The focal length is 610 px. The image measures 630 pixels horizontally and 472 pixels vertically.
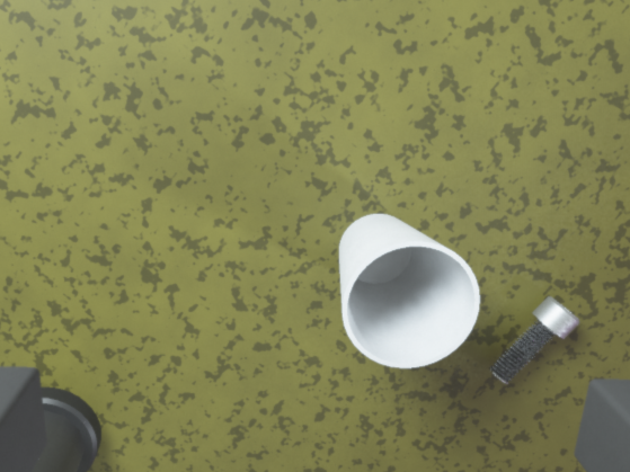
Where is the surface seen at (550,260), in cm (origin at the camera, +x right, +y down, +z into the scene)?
(19.2, 2.1, 51.9)

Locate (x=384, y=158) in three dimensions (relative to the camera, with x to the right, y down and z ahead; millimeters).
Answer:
(53, -60, 480)

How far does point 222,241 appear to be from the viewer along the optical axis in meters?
0.49

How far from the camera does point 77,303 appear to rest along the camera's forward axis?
490mm

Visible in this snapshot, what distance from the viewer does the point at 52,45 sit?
43.1 cm

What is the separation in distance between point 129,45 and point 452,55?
0.24 m

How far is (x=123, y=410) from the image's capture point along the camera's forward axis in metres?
0.52

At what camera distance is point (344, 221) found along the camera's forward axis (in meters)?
0.49

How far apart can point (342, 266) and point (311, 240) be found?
6.1 centimetres

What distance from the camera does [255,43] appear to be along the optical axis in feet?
1.46

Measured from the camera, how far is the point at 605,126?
0.49 metres

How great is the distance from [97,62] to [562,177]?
0.37 meters

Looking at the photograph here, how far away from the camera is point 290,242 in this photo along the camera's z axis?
492 mm

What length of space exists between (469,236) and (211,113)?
0.23 meters
